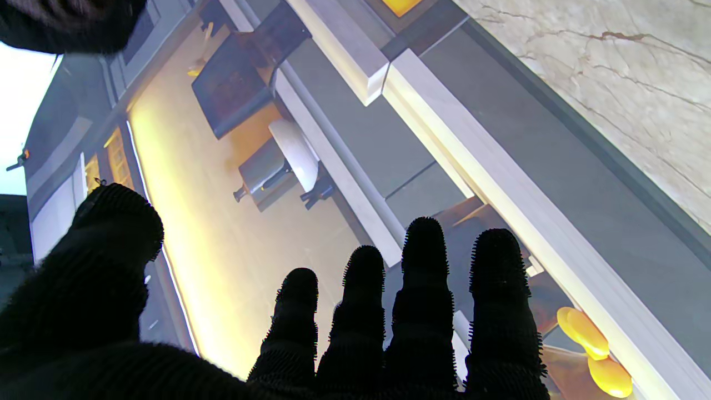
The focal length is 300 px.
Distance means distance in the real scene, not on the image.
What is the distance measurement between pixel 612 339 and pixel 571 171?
180 millimetres

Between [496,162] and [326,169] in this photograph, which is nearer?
[496,162]

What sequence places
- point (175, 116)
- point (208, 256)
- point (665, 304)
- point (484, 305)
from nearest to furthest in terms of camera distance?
point (484, 305) < point (665, 304) < point (208, 256) < point (175, 116)

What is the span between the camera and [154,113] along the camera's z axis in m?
0.663

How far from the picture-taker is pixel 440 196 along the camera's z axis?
393 mm

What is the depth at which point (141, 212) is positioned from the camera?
7.5 centimetres

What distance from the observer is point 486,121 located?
386 mm

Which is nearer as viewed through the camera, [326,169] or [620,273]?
[620,273]

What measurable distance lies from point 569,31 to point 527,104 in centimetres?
12.2

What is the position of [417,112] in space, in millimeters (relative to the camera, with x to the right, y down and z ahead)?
(97, -136, 422)

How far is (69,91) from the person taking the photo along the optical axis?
0.861m

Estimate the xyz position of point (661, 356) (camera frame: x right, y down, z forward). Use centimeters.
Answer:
(30.7, 14.3, 29.0)

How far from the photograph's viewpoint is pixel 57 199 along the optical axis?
816 mm

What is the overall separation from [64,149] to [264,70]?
2.339 ft

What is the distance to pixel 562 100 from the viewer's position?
0.357 m

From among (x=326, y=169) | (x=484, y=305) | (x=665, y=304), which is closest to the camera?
(x=484, y=305)

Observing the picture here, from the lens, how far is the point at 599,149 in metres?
0.338

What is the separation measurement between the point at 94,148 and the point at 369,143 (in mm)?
751

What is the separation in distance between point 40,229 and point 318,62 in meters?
0.925

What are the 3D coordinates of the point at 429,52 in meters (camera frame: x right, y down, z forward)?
(0.117, -0.225, 0.431)

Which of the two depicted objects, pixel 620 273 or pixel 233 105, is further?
pixel 233 105

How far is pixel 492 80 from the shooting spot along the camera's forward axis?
1.289 ft

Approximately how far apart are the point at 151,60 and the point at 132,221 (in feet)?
2.699
